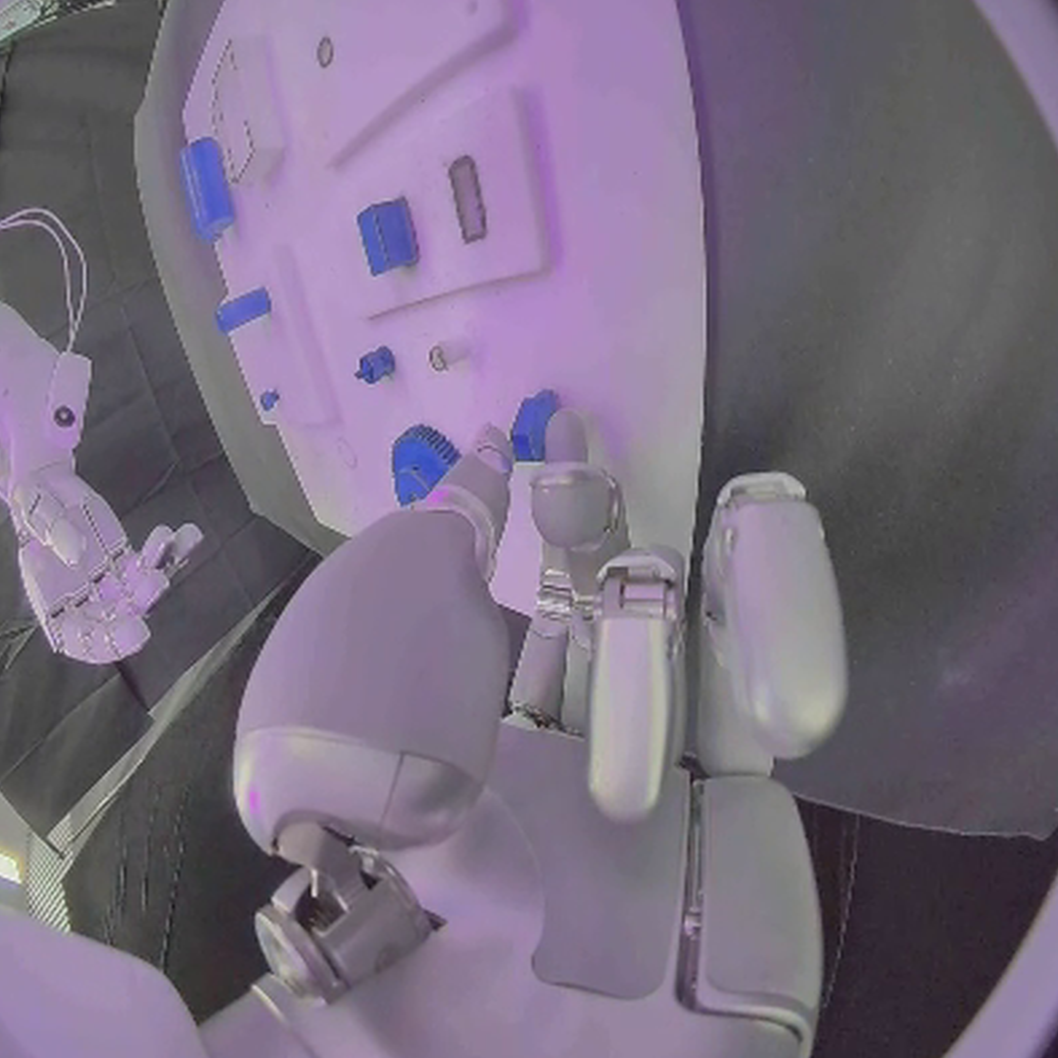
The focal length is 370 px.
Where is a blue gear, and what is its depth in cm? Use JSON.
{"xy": [422, 457], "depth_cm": 19.8}
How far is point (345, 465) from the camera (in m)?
0.292
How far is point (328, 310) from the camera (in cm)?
20.0
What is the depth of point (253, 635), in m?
0.987
